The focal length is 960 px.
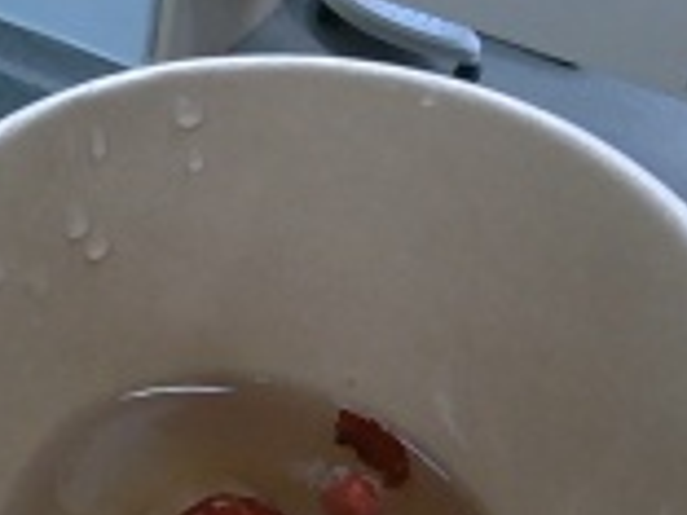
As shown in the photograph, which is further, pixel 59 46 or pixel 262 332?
pixel 59 46

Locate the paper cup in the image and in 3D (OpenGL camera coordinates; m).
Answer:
[332,429], at (-0.002, -0.023, -0.131)

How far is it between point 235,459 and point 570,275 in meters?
0.049

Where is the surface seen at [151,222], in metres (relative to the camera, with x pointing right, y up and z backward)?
(-0.023, 0.004, -0.110)

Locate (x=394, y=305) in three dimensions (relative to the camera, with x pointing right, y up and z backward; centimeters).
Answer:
(0.6, -0.6, -12.2)

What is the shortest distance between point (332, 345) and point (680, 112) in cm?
203.3

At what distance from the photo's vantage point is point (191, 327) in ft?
0.407

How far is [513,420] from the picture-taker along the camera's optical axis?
112 mm

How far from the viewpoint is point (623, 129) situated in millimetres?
1925

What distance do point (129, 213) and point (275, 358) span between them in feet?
0.115

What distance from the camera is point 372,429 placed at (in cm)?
13.1

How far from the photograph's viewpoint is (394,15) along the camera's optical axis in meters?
1.940

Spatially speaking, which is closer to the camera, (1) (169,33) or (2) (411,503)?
(2) (411,503)

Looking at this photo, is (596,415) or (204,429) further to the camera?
(204,429)

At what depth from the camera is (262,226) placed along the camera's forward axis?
0.118m

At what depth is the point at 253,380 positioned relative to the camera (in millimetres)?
133

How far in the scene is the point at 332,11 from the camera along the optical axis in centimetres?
206.1

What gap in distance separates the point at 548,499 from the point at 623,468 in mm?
13
